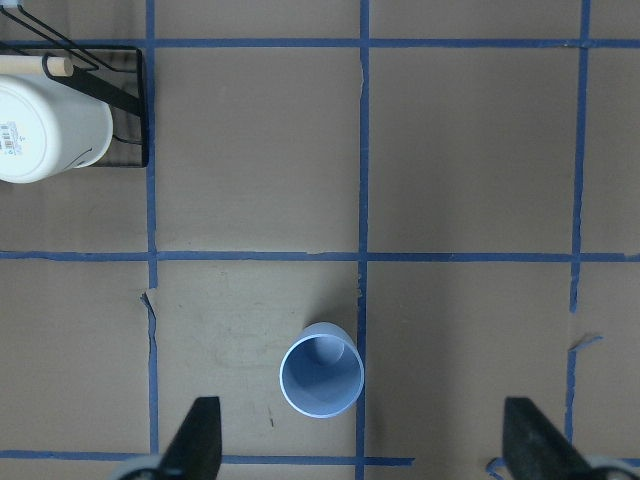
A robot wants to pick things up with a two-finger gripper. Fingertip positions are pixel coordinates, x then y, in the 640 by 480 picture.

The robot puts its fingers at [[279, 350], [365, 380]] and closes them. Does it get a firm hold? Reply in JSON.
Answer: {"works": true}

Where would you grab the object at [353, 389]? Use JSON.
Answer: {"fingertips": [[277, 364], [367, 369]]}

